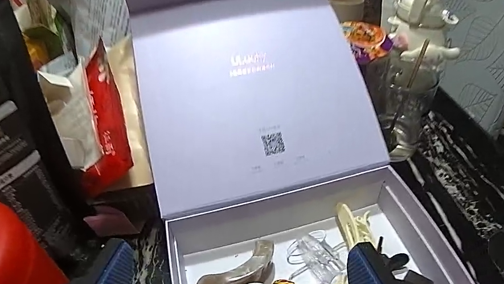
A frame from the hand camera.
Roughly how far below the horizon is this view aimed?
38°
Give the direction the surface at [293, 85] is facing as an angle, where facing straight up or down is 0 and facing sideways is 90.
37°
